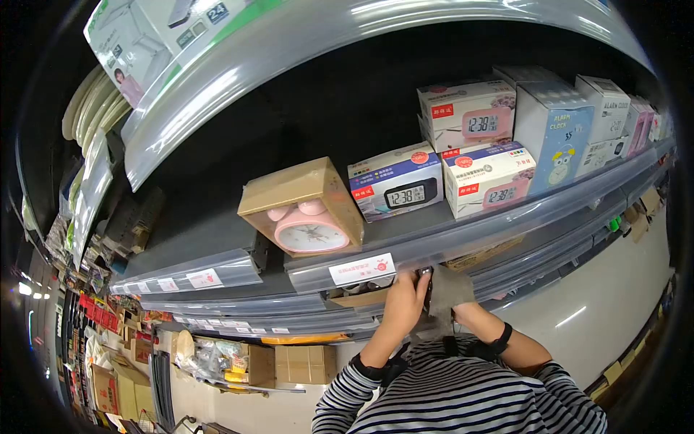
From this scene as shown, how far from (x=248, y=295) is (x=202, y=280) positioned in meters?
0.220

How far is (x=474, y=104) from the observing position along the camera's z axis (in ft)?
0.658

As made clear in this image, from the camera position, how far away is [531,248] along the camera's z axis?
17.85 inches

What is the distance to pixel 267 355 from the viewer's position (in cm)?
131.0

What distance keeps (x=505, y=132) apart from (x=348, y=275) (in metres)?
0.317

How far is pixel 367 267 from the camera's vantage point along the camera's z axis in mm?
322

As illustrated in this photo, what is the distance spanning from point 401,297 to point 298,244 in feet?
0.639

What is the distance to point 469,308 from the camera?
12.41 inches

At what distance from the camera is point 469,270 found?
49.4cm

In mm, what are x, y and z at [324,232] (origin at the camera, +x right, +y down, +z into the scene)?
(-30, 23, 315)

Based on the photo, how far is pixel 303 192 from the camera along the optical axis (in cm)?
22.8

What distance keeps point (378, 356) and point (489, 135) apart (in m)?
0.386

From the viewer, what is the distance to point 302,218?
0.278 m

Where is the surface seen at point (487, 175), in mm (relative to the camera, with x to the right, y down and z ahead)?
(168, -48, 221)

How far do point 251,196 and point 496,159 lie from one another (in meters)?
0.309

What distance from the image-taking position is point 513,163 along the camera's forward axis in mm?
211

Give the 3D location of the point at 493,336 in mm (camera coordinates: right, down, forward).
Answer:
(268, 216, 290)
